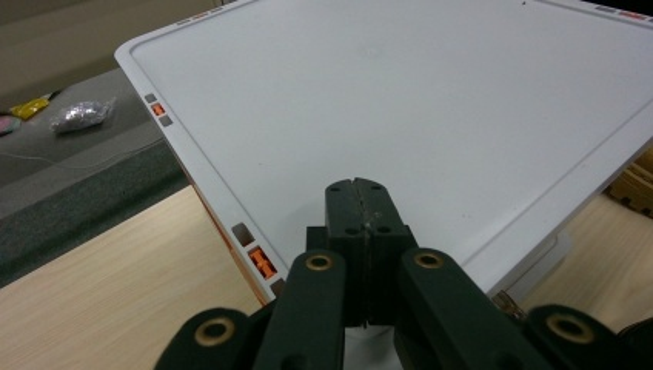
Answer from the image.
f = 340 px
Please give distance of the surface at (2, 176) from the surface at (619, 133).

Somewhere around 1.951 metres.

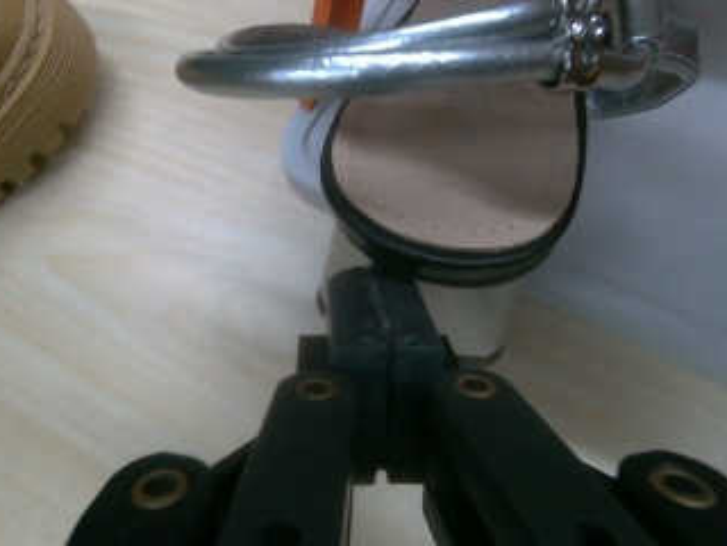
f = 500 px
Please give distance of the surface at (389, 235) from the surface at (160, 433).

Somewhere around 0.116 metres.

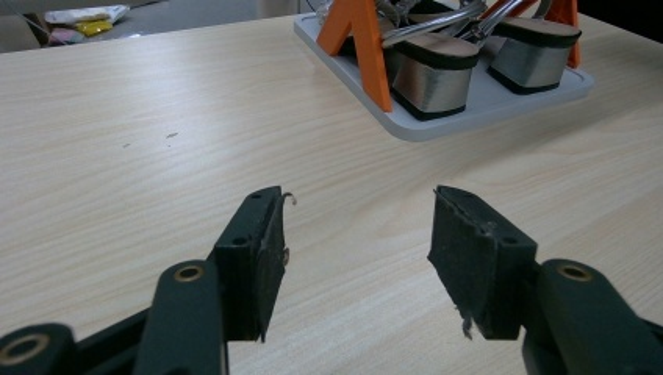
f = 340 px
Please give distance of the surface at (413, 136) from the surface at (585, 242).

Somewhere around 0.135 metres.

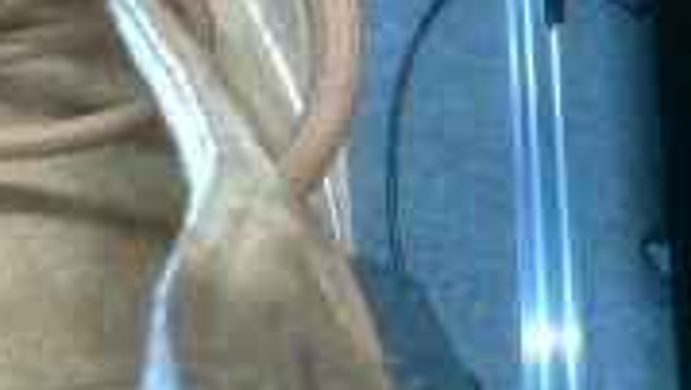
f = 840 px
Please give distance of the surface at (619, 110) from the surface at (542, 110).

Somewhere around 0.131 metres.

